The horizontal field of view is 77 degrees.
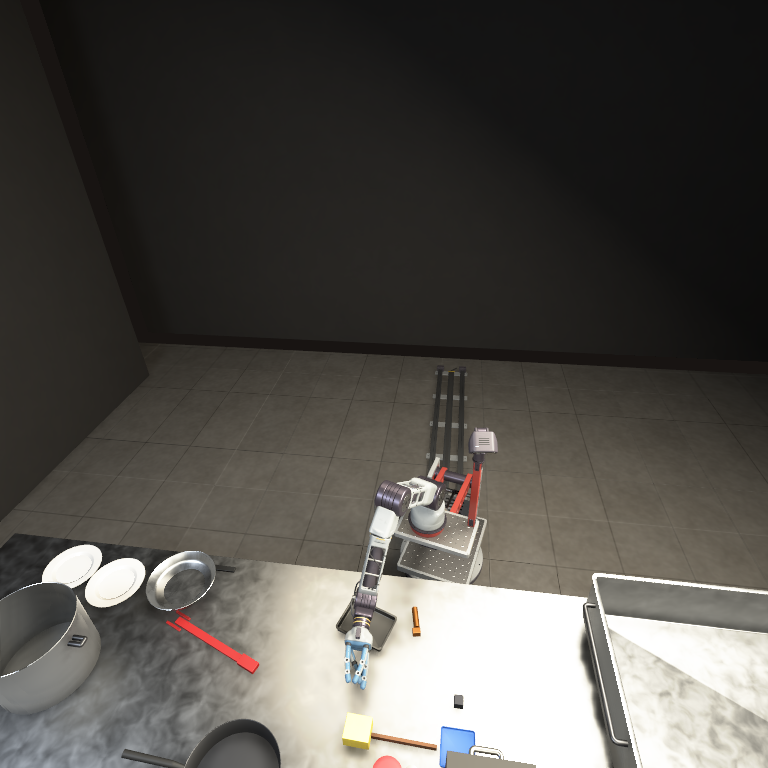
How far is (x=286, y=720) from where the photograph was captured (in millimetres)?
1523

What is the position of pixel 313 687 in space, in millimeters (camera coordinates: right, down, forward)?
(-233, 1003, 1602)

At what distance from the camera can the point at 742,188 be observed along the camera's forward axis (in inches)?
160.15

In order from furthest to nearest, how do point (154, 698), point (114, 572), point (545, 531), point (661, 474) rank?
1. point (661, 474)
2. point (545, 531)
3. point (114, 572)
4. point (154, 698)

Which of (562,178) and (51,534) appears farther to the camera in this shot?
(562,178)

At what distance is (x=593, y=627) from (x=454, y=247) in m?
3.724

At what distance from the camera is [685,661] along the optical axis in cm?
163.3

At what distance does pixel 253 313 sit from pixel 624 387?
153.79 inches

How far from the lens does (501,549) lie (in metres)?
3.081

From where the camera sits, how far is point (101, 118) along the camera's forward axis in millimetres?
4507

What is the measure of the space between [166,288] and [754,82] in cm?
564.7

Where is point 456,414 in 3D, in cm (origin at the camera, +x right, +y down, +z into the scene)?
(63.9, 26.9, 427.2)

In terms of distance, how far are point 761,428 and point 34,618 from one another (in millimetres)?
4951

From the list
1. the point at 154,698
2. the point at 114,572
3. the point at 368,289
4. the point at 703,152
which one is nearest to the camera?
the point at 154,698

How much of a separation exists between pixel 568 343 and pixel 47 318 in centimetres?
469.1

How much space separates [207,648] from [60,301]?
10.557ft

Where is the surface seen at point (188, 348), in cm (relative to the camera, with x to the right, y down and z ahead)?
(-218.3, -39.6, 541.2)

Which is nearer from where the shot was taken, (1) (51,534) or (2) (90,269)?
(1) (51,534)

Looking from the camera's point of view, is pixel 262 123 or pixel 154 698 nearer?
pixel 154 698

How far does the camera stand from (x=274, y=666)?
166.1 cm

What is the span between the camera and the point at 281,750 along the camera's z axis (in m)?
1.457

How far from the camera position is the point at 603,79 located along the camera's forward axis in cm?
379.8

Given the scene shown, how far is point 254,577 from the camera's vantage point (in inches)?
76.92
